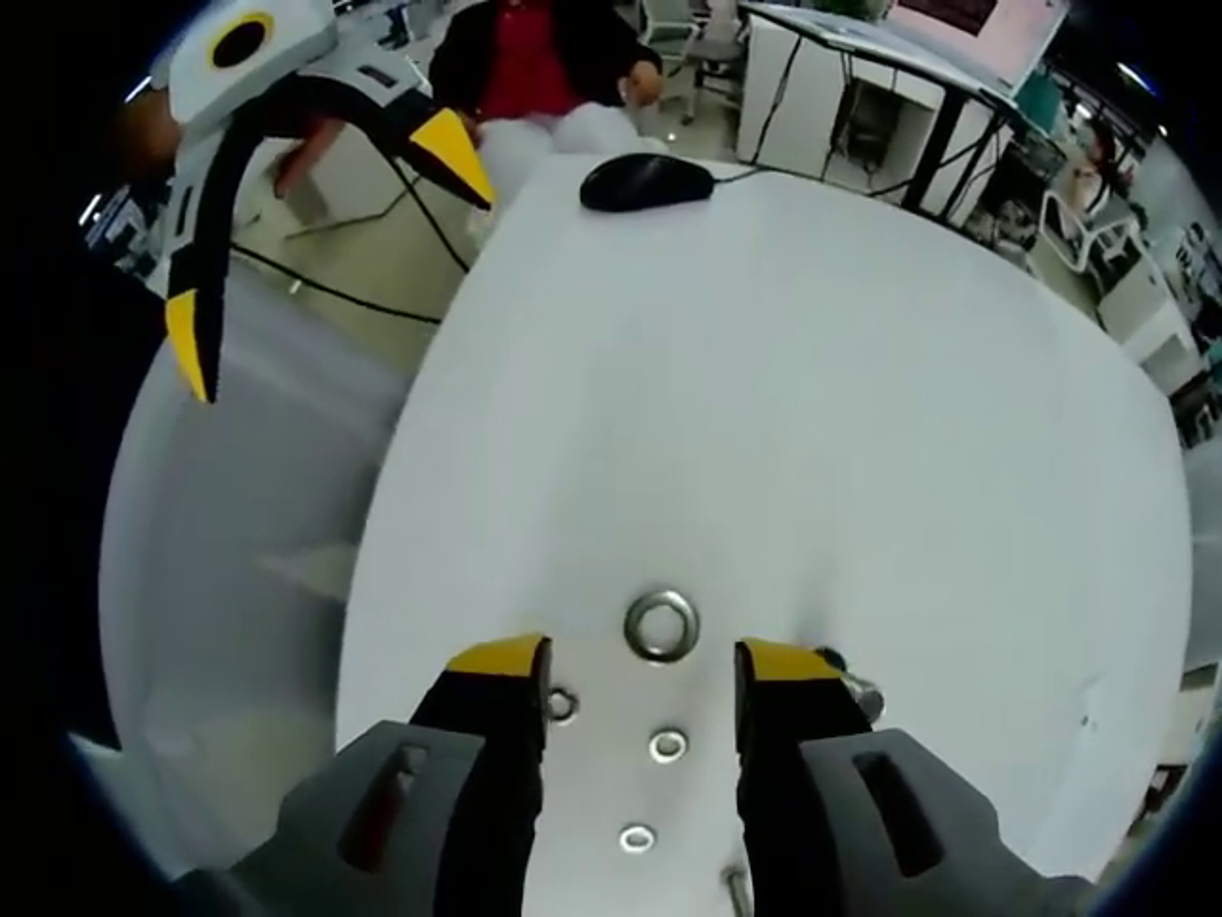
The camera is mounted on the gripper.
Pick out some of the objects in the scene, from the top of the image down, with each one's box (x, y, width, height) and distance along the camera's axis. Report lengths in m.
- black computer mouse: [580, 153, 134, 59]; 0.259 m
- large metal ring: [624, 590, 75, 75]; 0.184 m
- small metal nut: [546, 686, 34, 40]; 0.170 m
- small metal nut: [649, 728, 38, 36]; 0.160 m

